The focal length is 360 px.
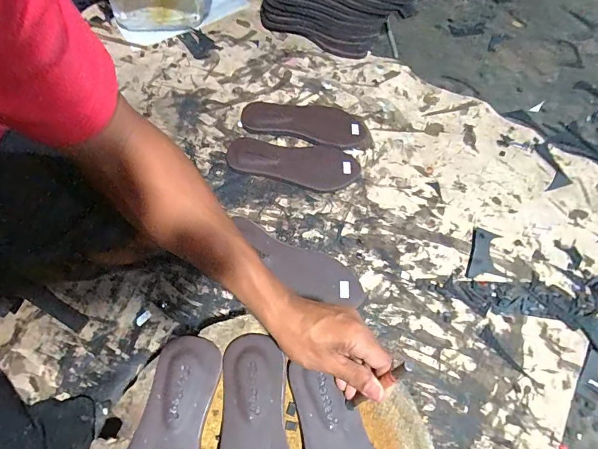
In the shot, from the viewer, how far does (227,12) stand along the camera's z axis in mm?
829

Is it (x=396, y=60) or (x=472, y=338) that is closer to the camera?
(x=472, y=338)

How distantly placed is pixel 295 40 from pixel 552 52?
56.2 centimetres

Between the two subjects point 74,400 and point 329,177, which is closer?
point 74,400

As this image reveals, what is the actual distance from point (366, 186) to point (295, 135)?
0.522 ft

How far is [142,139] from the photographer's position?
315 mm

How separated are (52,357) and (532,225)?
0.76 metres

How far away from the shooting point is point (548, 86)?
2.577ft

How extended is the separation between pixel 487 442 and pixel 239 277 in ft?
1.28

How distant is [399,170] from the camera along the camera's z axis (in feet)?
2.19

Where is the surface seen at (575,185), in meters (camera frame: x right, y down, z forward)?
(0.490, -0.069, 0.676)

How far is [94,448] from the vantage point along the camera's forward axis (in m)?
0.37

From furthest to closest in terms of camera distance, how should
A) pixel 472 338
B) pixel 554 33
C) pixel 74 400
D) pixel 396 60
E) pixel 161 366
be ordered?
1. pixel 554 33
2. pixel 396 60
3. pixel 472 338
4. pixel 74 400
5. pixel 161 366

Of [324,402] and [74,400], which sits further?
[74,400]

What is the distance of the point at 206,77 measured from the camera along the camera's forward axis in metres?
0.73

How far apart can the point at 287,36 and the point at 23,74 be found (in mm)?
688

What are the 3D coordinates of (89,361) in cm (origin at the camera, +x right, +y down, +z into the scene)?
(-28.5, 18.6, 47.1)

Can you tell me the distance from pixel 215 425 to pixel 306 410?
106 mm

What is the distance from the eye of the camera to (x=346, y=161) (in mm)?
645

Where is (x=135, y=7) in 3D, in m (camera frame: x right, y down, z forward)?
(-0.336, -0.441, 0.729)

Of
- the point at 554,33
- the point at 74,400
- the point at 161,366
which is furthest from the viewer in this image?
the point at 554,33

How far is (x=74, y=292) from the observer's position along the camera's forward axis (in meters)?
0.52

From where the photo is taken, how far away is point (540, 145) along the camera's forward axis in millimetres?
711
